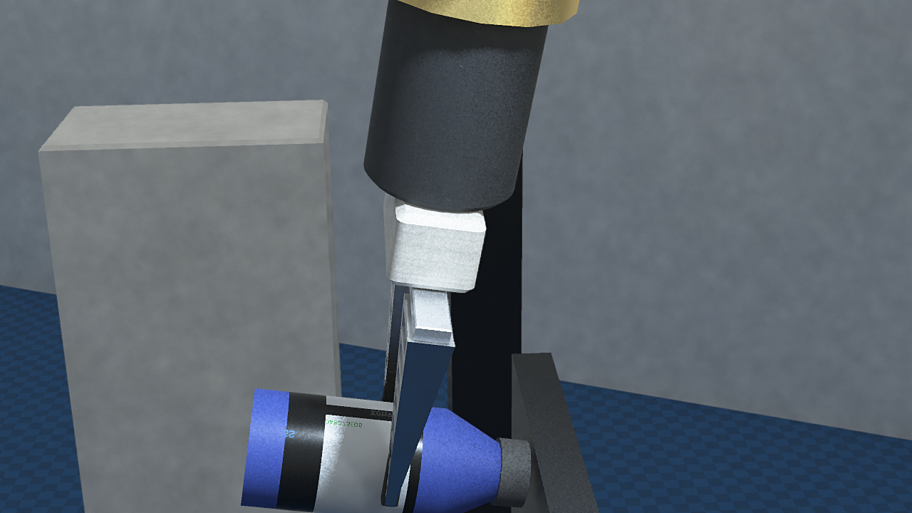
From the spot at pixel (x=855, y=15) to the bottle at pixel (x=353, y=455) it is 73.8 in.
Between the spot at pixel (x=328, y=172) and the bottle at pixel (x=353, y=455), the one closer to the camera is the bottle at pixel (x=353, y=455).
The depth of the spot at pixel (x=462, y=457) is 22.5 in.
